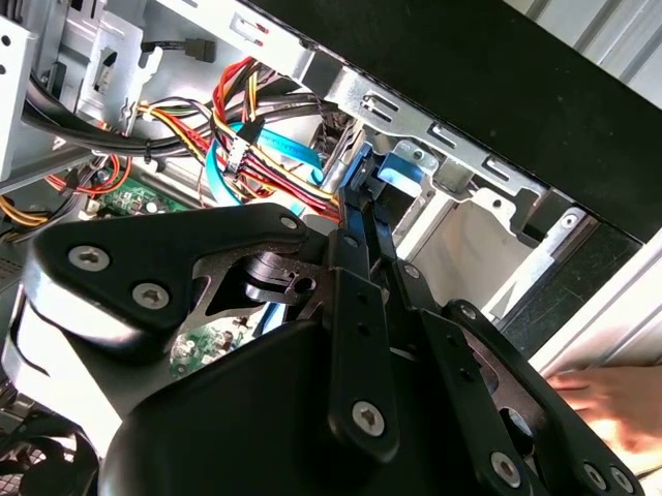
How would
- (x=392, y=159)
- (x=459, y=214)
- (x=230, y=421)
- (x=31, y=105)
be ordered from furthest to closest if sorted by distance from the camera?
(x=459, y=214) > (x=31, y=105) > (x=392, y=159) > (x=230, y=421)

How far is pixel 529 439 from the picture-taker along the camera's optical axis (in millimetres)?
96

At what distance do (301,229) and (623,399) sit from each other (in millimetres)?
374

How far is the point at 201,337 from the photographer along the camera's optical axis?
366 millimetres

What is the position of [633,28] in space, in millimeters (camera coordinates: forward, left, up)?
(264, -197, 142)

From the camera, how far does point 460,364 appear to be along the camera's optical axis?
89 mm

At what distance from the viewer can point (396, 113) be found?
132mm

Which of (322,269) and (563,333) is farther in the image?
(563,333)

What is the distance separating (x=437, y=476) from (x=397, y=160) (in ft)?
0.347

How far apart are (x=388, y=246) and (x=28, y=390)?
10.2 centimetres

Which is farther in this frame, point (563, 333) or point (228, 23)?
point (563, 333)

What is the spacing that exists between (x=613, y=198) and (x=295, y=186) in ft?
0.370

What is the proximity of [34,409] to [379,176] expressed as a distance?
0.379 metres

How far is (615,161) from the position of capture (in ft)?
0.425

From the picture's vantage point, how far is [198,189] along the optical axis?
31.8 centimetres

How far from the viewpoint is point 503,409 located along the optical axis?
0.103m

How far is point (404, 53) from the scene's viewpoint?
0.120 metres

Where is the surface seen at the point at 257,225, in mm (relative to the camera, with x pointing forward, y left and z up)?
(106, 19, 5)

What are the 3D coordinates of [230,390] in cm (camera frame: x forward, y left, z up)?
(6.7, 1.6, -2.4)

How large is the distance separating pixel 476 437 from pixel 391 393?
16mm

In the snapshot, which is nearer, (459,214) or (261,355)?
(261,355)

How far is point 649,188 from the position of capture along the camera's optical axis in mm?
132

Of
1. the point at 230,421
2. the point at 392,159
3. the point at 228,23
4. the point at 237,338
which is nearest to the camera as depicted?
the point at 230,421
